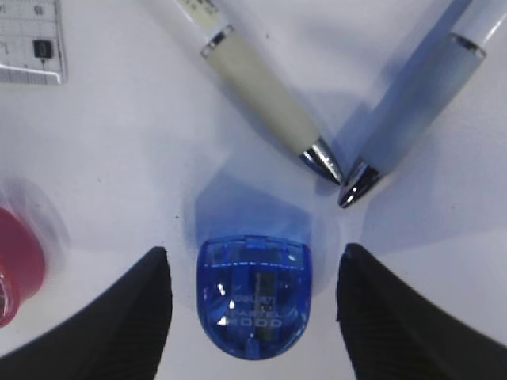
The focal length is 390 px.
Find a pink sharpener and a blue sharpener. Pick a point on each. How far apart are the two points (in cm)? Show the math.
Pink sharpener: at (16, 265), depth: about 12.7 cm
Blue sharpener: at (252, 297), depth: about 12.1 cm
Gap in the image plane: about 7.7 cm
Depth gap = 12.7 - 12.1 = 0.6 cm
Straight-line distance = sqrt(gap in the image plane^2 + depth gap^2) = sqrt(7.7^2 + 0.6^2) = 7.7 cm
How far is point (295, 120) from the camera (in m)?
0.109
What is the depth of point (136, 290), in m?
0.090
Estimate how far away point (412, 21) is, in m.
0.107
